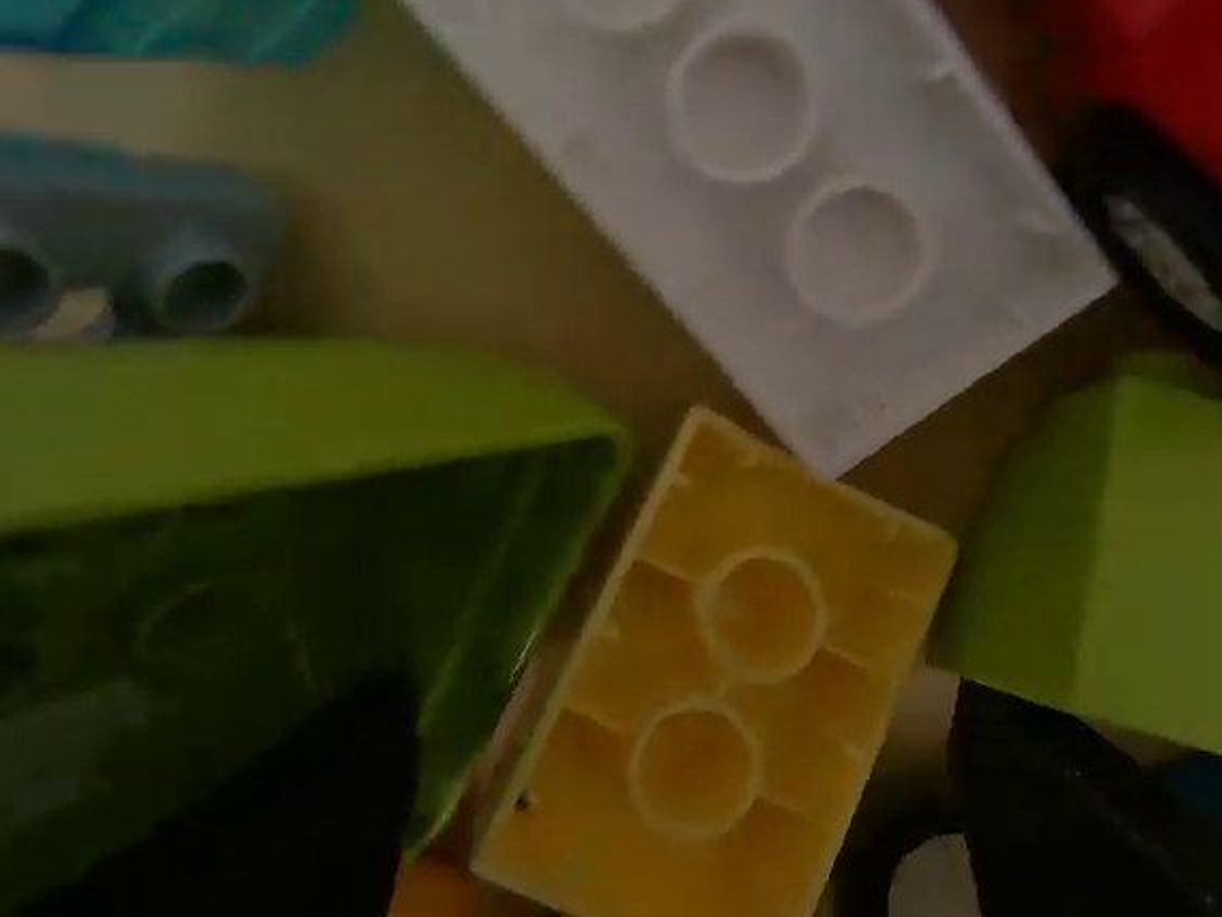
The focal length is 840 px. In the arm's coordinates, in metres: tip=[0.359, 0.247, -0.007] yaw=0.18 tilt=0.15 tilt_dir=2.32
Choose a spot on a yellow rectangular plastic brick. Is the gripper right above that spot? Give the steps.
Yellow rectangular plastic brick: pixel (761, 615)
Spot straight below the gripper: (686, 714)
Offset right in the image ≈ 0.008 m
Offset up in the image ≈ 0.012 m
Image right, in the arm's axes = (cos(yaw), sin(yaw)) = (cos(0.18), sin(0.18)) = (0.984, 0.179)
Image up, in the arm's axes = (-sin(yaw), cos(yaw)) = (-0.179, 0.984)
Move = offset right × image right + offset up × image up = 0.008 × (0.984, 0.179) + 0.012 × (-0.179, 0.984) = (0.006, 0.013) m
Goal = tip + move = (0.359, 0.247) + (0.006, 0.013) = (0.365, 0.260) m
Distance to move = √(0.006² + 0.013²) = 0.014 m
Lined up (within 0.02 m)? 0.014 < 0.02, so yes
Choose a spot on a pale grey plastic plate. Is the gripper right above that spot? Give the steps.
Pale grey plastic plate: pixel (825, 211)
Spot straight below the gripper: (686, 714)
Offset right in the image ≈ 0.013 m
Offset up in the image ≈ 0.056 m
Image right, in the arm's axes = (cos(yaw), sin(yaw)) = (cos(0.18), sin(0.18)) = (0.984, 0.179)
Image up, in the arm's axes = (-sin(yaw), cos(yaw)) = (-0.179, 0.984)
Move = offset right × image right + offset up × image up = 0.013 × (0.984, 0.179) + 0.056 × (-0.179, 0.984) = (0.003, 0.057) m
Goal = tip + move = (0.359, 0.247) + (0.003, 0.057) = (0.362, 0.304) m
Distance to move = √(0.003² + 0.057²) = 0.057 m
Lined up (within 0.02 m)? 0.057 ≥ 0.02, so no
